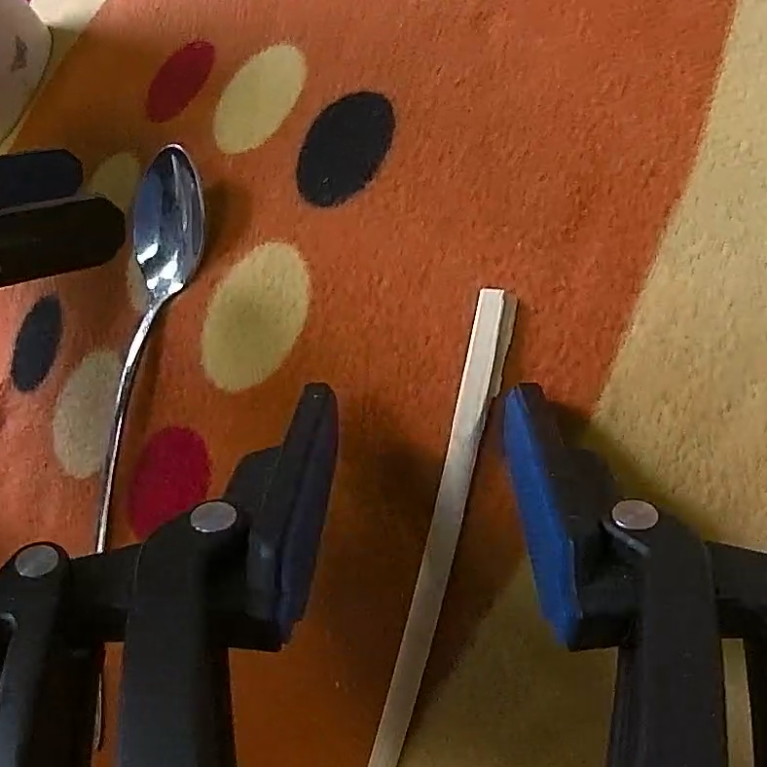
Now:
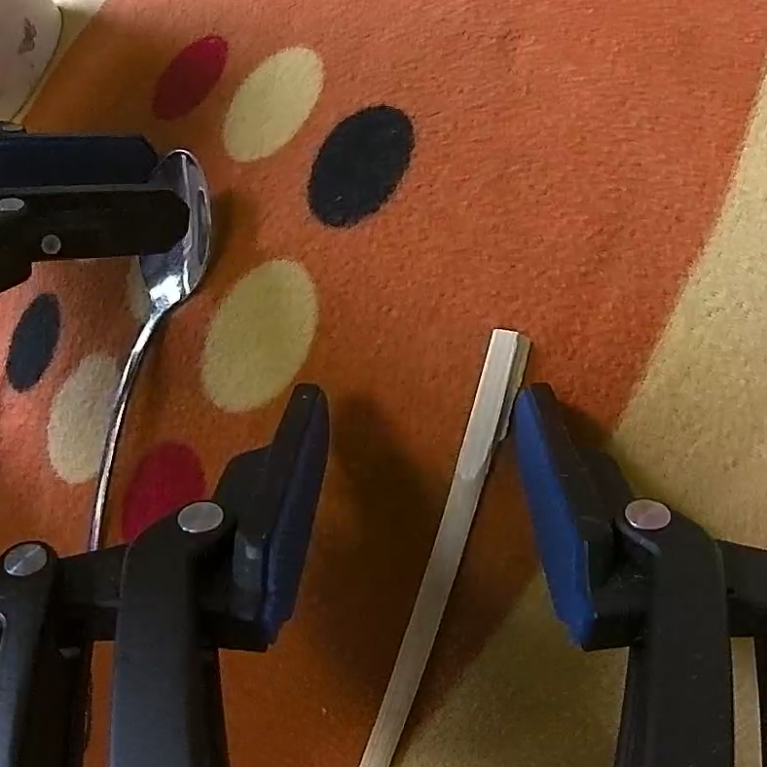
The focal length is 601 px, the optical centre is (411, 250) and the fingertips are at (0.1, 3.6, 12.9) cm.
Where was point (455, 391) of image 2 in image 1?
[448, 351]
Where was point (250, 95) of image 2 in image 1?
[238, 92]
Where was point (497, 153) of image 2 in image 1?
[476, 124]
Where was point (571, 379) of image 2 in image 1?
[560, 330]
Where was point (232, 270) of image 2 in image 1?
[227, 255]
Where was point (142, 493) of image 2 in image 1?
[149, 481]
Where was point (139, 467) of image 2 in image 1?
[144, 454]
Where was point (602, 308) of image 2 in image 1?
[586, 261]
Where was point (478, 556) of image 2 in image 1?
[476, 523]
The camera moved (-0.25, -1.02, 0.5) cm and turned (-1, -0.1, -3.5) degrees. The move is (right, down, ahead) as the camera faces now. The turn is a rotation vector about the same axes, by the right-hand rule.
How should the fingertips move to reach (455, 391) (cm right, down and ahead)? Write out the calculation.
Match in image 1: (448, 351)
Lens distortion: small
Without the rotation = (448, 351) rotated by (1, 0.1, 3.5) degrees = (443, 342)
Disparity in y = 342 - 391 = -49 px
Pixels from centre = 342 - 250 = 92 px
Depth = (focal length * move down - pixels from centre * move ahead) / disparity = (601 * (-1.02) - 92 * 0.5) / (-49) = (-613.02 - 46) / (-49) = -659.02 / (-49) = 13.4 cm
Right of the camera = (x - centre x) * depth / focal length = (455 - 411) * 13.4 / 601 = 1.0 cm
Down from the camera = (y - centre y) * depth / focal length = (391 - 250) * 13.4 / 601 = 3.1 cm
From the fingertips = (right, down, depth) - fingertips = (1.0, 3.1, 13.4) - (0.1, 3.6, 12.9) = (0.9, -0.5, 0.5) cm
Would the fingertips close on that exact spot? maybe
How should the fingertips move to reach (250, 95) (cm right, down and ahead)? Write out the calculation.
Match in image 1: (238, 92)
Lens distortion: too large to triangulate
Depth by eye ~ 18.2 cm
Right of the camera ~ -5.1 cm
Down from the camera ~ -4.9 cm
From the fingertips = (right, down, depth) - fingertips = (-5.1, -4.9, 18.2) - (0.1, 3.6, 12.9) = (-5.2, -8.5, 5.3) cm
Would the fingertips close on that exact spot? no
